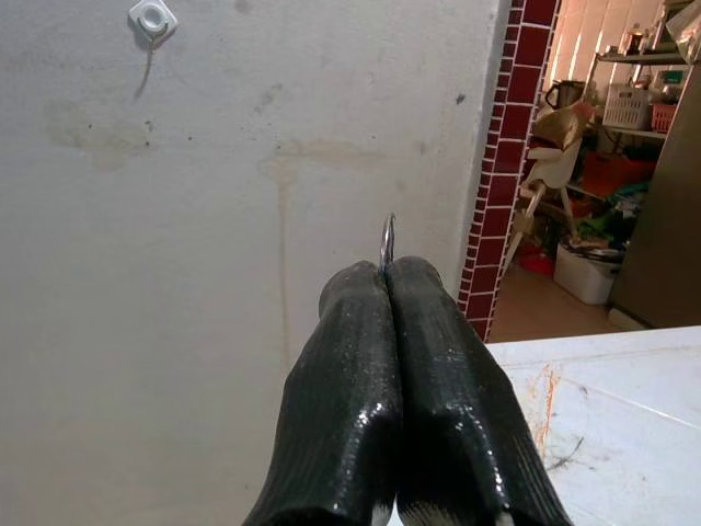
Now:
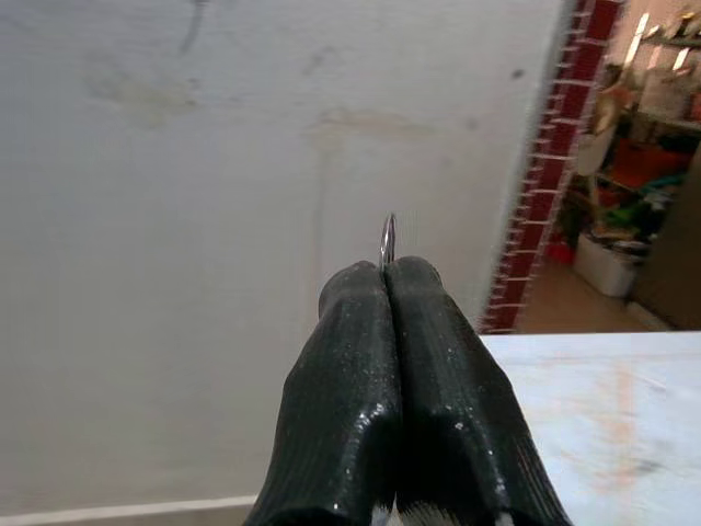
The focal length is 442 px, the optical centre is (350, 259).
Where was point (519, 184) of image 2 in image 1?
[474, 202]
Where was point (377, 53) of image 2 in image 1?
[324, 87]
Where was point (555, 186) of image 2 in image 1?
[510, 202]
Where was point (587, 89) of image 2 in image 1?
[529, 109]
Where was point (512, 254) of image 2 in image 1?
[473, 270]
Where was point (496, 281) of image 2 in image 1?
[461, 296]
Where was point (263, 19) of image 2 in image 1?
[212, 62]
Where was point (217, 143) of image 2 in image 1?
[176, 180]
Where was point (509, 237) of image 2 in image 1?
[468, 253]
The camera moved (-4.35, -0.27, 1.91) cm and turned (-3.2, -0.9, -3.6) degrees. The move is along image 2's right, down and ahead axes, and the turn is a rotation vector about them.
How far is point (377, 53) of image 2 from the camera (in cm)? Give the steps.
Same point in image 1: (324, 87)
Lens distortion: small
Without the rotation = (324, 87) rotated by (3.2, 0.9, 3.6) degrees = (342, 57)
Shift in x = 342 - 377 = -35 px
Pixels from centre = 342 - 350 = -8 px
Depth = (focal length × move right - pixels from centre × move ahead) / shift = (442 × (-4.35) - (-8) × 1.91) / (-35) = (-1922.7 - (-15.28)) / (-35) = -1907.42 / (-35) = 54.5 cm
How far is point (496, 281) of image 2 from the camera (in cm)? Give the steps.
Same point in image 1: (461, 296)
Lens distortion: small
Without the rotation = (461, 296) rotated by (3.2, 0.9, 3.6) degrees = (466, 278)
Shift in x = 466 - 496 = -30 px
Pixels from centre = 466 - 350 = 116 px
Depth = (focal length × move right - pixels from centre × move ahead) / shift = (442 × (-4.35) - 116 × 1.91) / (-30) = (-1922.7 - 221.56) / (-30) = -2144.26 / (-30) = 71.5 cm
